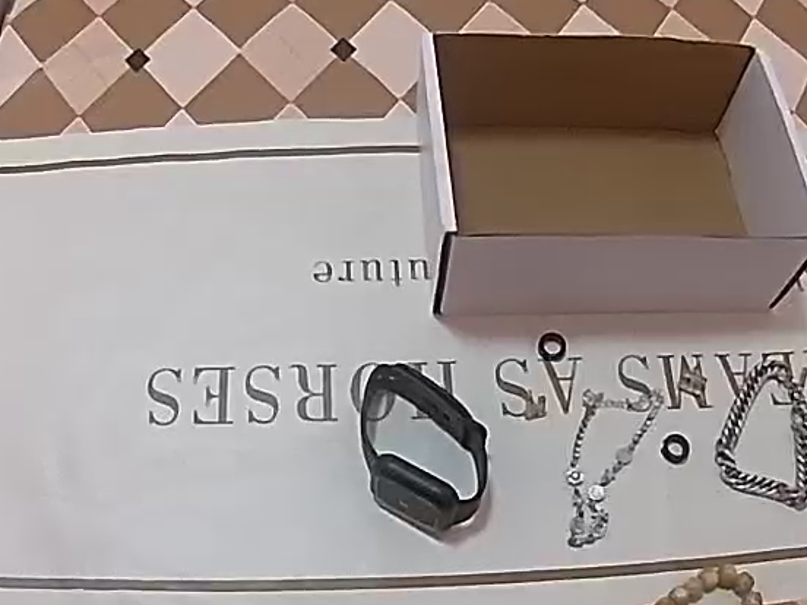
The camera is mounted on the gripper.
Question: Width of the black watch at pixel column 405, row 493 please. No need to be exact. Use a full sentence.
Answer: Side to side, the width of the black watch at pixel column 405, row 493 is about 6 centimeters.

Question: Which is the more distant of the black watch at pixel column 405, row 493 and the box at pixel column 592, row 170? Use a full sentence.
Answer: Of the black watch at pixel column 405, row 493 and the box at pixel column 592, row 170, the more distant from the viewpoint is the box.

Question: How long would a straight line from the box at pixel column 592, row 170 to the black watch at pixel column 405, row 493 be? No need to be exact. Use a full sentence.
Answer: A straight line from the box at pixel column 592, row 170 to the black watch at pixel column 405, row 493 would be 21 centimeters long.

